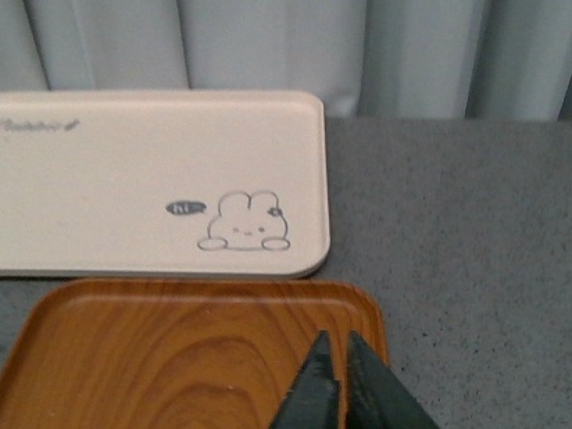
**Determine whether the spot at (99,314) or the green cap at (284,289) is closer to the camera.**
not in the image

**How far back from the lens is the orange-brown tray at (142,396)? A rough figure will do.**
31 centimetres

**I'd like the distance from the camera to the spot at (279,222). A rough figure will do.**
44 centimetres

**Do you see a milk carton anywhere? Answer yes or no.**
no

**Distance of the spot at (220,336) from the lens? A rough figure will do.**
35 centimetres

